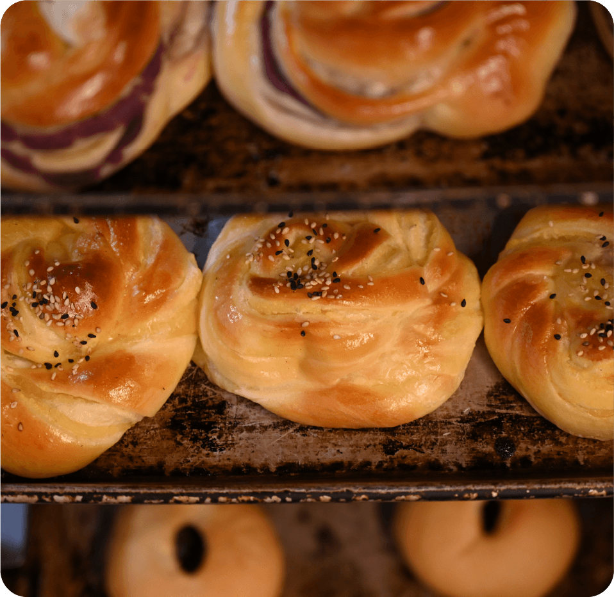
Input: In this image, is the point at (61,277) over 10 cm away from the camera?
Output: Yes.
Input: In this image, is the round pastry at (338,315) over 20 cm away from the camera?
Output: Yes.
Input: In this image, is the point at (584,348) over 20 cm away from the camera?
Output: Yes.
